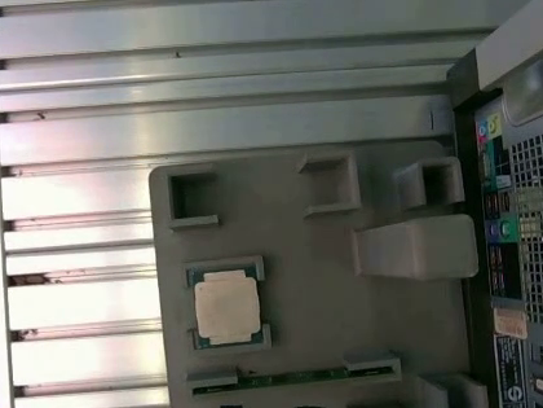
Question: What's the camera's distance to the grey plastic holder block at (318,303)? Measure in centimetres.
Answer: Approximately 36.6cm.

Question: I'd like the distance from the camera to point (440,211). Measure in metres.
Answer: 0.380m.

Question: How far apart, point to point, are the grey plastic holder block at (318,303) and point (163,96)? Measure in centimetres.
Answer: About 18.8cm apart.

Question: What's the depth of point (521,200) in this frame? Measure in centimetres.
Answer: Its depth is about 32.6cm.

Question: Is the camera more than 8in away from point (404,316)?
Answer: yes

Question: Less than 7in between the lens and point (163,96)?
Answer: no

